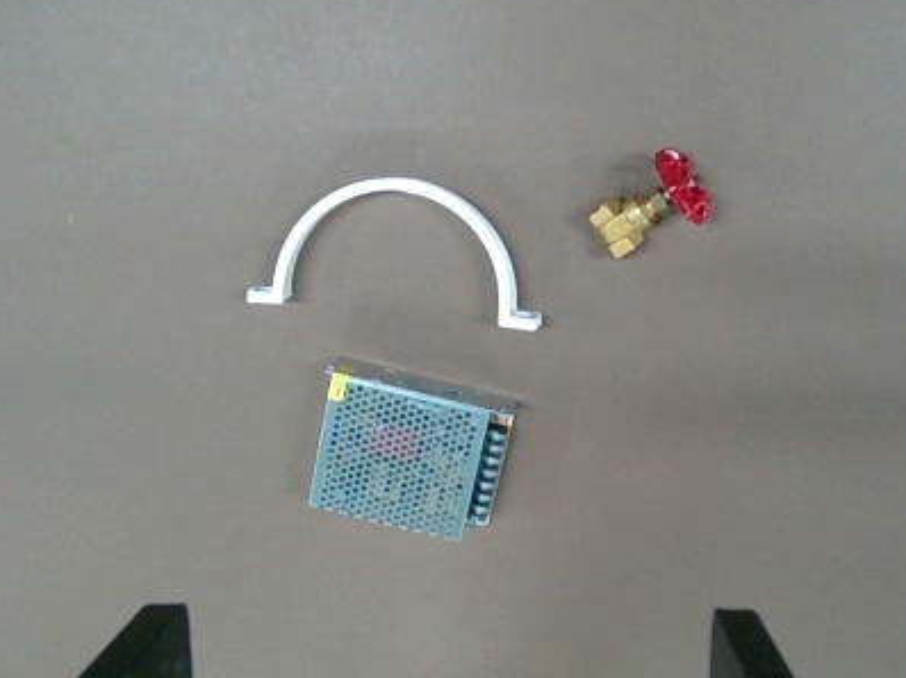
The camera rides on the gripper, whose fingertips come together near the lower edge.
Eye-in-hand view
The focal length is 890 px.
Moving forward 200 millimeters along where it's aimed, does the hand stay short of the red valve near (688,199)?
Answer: yes
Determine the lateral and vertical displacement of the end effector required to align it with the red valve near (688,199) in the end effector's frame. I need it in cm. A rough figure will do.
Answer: It's 12 centimeters right and 11 centimeters up.
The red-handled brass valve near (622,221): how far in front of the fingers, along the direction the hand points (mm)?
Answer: Around 413 millimeters to go.
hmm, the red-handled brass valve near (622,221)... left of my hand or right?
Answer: The answer is right.
